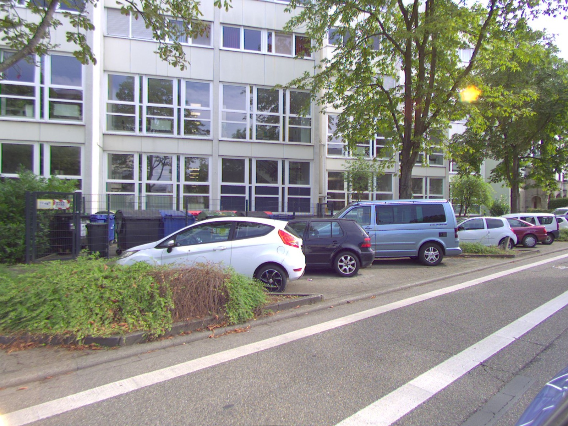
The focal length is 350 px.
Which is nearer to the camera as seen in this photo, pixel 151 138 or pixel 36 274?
pixel 36 274

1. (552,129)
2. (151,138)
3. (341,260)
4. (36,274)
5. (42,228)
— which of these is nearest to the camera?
(36,274)

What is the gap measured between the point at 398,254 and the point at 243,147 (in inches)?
409

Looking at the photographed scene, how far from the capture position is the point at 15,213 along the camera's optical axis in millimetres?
9465

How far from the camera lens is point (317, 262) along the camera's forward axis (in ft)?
28.8

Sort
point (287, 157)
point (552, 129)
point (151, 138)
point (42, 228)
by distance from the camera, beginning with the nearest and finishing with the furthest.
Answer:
point (42, 228), point (151, 138), point (287, 157), point (552, 129)

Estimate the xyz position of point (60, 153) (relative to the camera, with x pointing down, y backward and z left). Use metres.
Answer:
(-3.00, -18.05, 11.66)

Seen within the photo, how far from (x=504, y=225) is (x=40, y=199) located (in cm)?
1696

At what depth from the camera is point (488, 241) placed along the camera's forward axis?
15.1m

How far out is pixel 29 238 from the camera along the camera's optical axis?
9.56 metres

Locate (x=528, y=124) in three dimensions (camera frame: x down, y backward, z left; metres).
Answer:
(-4.50, -18.81, -12.85)

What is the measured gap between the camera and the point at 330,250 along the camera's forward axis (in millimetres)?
8705

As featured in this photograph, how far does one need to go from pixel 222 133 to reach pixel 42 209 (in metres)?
9.62

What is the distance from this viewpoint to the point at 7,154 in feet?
60.4

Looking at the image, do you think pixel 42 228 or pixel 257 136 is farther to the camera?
pixel 257 136

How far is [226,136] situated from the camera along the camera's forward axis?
18.3 meters

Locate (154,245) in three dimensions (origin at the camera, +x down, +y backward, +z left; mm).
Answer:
(613, -6749, 2492)

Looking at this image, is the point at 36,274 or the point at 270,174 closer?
the point at 36,274

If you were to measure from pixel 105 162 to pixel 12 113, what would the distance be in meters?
4.22

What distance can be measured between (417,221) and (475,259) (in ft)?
8.23

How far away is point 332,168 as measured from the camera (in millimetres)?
23704

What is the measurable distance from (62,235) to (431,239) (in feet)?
38.2

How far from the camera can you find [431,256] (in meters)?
10.6
